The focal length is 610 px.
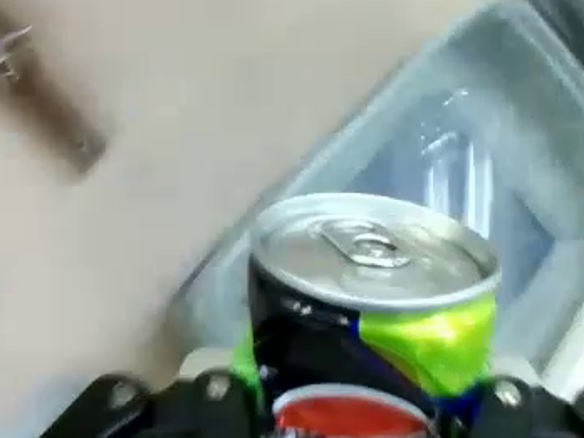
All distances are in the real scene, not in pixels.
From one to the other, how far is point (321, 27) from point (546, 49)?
17.4cm

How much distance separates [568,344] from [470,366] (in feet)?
1.030

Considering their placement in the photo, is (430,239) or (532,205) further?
(532,205)

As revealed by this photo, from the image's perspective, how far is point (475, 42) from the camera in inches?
16.11

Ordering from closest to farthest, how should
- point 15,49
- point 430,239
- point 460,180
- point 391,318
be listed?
1. point 391,318
2. point 430,239
3. point 15,49
4. point 460,180

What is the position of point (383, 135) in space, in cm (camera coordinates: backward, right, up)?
(-42.8, 6.5, 5.9)

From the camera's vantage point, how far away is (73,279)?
0.375m

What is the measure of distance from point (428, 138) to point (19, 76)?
0.304 meters

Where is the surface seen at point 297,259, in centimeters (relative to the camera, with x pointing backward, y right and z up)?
(-11.9, 0.1, -0.8)

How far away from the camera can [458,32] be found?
15.20 inches

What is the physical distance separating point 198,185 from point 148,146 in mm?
43

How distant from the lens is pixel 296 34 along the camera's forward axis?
45.1 cm

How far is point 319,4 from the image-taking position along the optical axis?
0.462m

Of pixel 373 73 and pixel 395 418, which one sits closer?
pixel 395 418

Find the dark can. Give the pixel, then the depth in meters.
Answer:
[368, 329], 0.108 meters

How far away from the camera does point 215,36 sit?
0.434 meters

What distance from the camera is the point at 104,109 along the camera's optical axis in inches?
15.80

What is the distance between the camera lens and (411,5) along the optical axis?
48.6 cm
